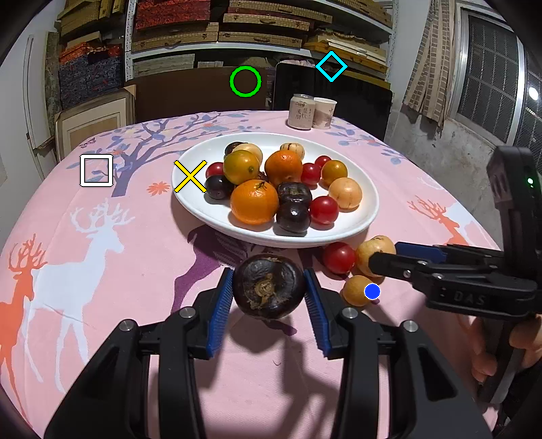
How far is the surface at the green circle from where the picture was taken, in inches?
42.0in
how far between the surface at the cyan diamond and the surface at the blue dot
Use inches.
64.1in
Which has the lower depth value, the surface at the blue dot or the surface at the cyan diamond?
The surface at the blue dot
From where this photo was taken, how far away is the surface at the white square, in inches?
10.7in
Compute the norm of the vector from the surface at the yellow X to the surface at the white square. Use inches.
8.4in
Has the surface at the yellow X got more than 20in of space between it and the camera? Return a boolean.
False
